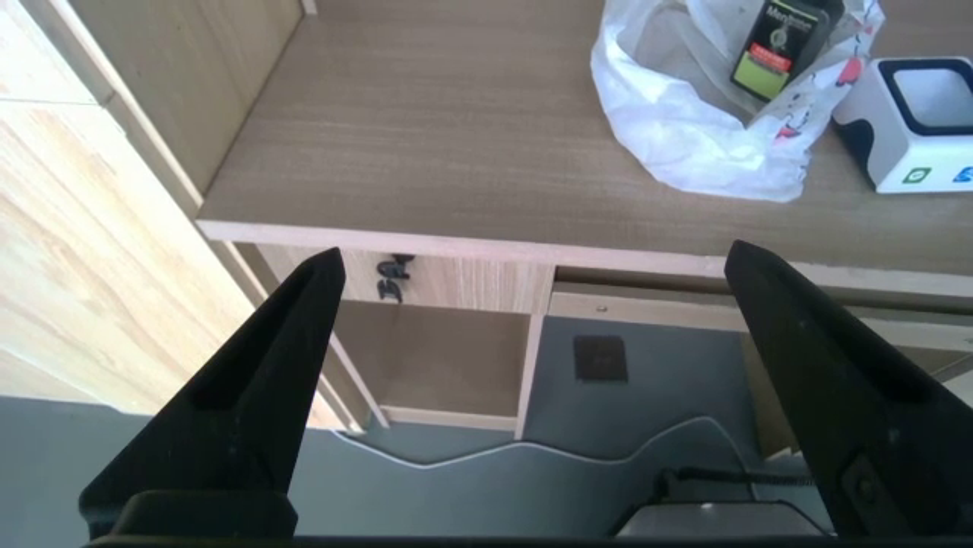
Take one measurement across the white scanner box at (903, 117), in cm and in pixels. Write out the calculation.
Real span ~ 11.9 cm
Endpoints: (903, 60), (903, 192)
Span in pixels = 192 - 60 = 132 px
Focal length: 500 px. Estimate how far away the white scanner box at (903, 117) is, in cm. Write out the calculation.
Distance = focal length * real span / span in pixels = 500 * 11.9 / 132 = 45.1 cm
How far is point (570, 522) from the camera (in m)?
0.943
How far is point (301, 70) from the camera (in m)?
0.529
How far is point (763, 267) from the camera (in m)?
0.115
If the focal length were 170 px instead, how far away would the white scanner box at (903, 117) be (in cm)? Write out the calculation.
Distance = focal length * real span / span in pixels = 170 * 11.9 / 132 = 15.3 cm
